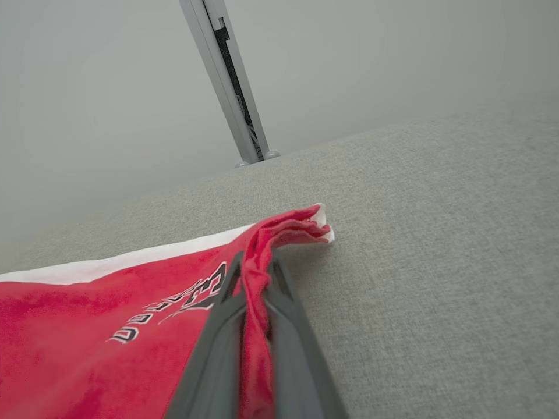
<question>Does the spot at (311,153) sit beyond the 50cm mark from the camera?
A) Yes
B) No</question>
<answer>B</answer>
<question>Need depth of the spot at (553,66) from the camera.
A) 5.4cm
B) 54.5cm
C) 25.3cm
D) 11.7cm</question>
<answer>B</answer>
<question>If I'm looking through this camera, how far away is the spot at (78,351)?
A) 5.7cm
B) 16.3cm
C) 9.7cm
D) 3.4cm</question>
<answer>B</answer>
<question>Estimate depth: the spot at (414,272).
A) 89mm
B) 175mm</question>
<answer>B</answer>
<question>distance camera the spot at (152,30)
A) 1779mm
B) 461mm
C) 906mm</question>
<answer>B</answer>
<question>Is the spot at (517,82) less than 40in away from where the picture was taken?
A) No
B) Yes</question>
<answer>B</answer>
